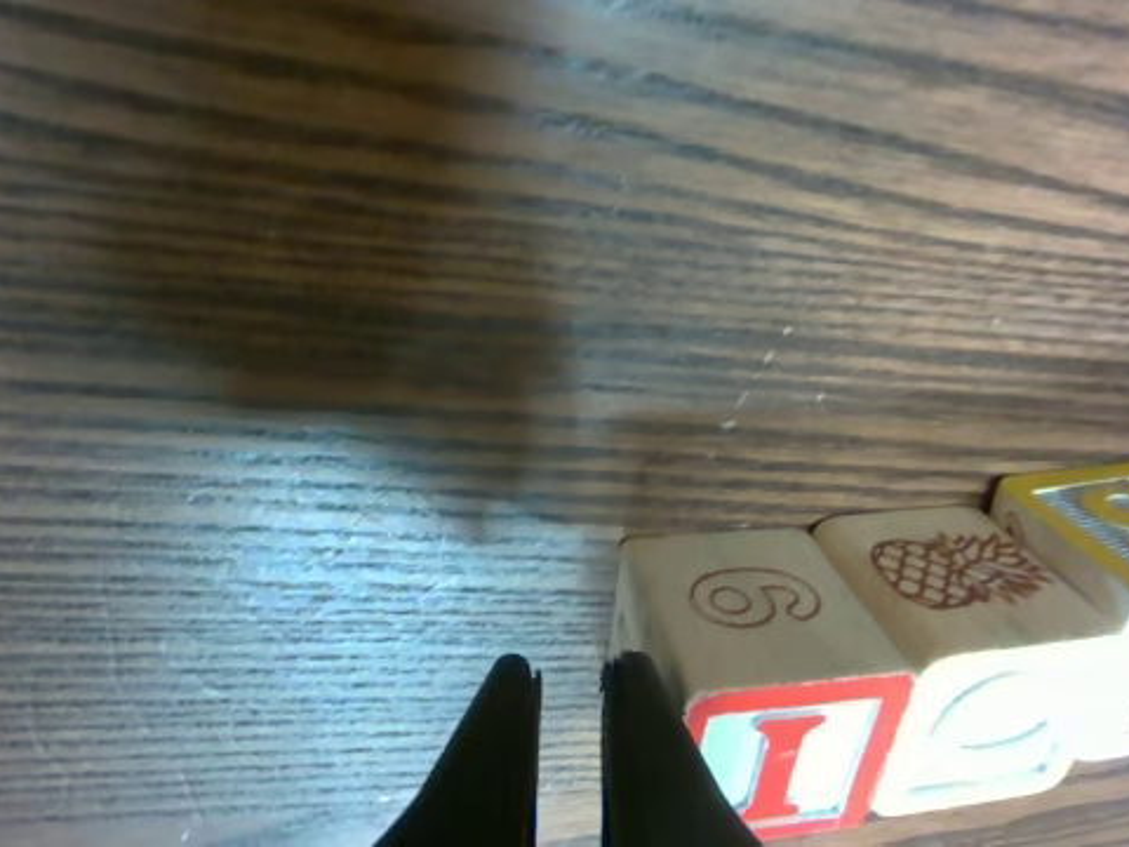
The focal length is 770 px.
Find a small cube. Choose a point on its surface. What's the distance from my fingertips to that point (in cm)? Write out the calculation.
Where the fingertips would meet: at (552, 696), depth ≈ 9.5 cm
Small cube: at (784, 669), depth ≈ 9.1 cm
Forward = object depth − fingertip depth = 9.1 − 9.5 = -0.4 cm
Right of the fingertips ≈ 2.8 cm
Down from the fingertips ≈ -0.4 cm
Straight-line distance = √(forward² + right² + down²) = √((-0.4)² + 2.8² + (-0.4)²) = 2.9 cm
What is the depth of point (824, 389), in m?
0.11
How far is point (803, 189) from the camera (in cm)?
9.3
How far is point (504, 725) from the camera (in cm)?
7.4
